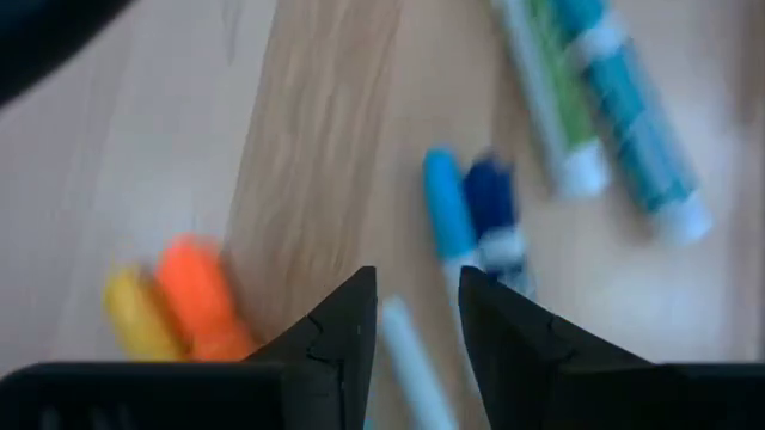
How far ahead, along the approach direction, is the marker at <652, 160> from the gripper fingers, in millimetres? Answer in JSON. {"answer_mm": 52}
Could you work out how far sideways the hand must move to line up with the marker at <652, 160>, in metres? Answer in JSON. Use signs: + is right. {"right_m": 0.094}
